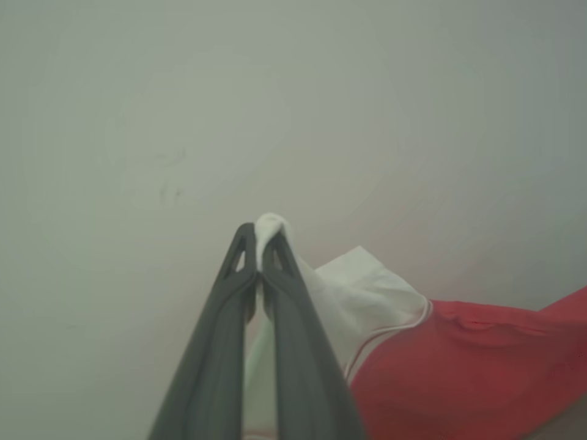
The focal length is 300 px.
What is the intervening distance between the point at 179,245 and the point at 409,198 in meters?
0.221

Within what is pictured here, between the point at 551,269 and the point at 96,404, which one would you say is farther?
the point at 551,269

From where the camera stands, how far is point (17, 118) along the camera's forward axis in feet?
0.639

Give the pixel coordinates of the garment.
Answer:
[479, 361]

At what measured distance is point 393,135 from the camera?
0.277 meters

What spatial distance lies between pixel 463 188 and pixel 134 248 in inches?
12.57

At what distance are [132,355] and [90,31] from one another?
0.946 feet

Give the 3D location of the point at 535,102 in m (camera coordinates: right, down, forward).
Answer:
(0.249, -0.120, 0.311)

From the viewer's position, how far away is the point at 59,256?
0.745 ft

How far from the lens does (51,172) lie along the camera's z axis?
0.209m

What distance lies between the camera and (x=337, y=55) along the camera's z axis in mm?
245

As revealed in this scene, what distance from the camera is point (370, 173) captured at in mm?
281

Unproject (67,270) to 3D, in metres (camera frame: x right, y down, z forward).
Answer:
(-0.186, 0.042, 0.232)

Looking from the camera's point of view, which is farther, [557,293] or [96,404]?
[557,293]

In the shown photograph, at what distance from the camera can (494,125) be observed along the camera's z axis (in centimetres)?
30.4

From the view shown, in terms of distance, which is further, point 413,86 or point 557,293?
point 557,293

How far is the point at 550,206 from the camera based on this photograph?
355 mm

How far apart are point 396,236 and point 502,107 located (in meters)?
0.166
